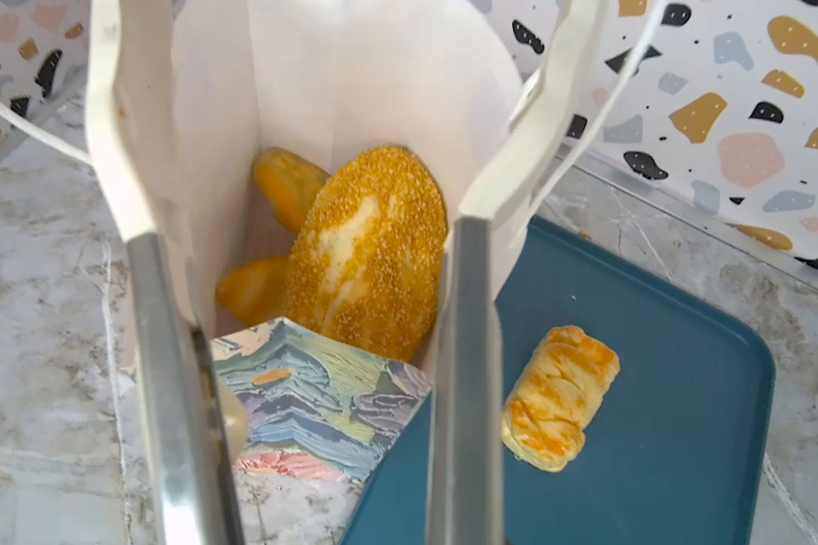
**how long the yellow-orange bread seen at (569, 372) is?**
109 mm.

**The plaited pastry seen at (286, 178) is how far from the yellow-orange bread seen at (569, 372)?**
262 mm.

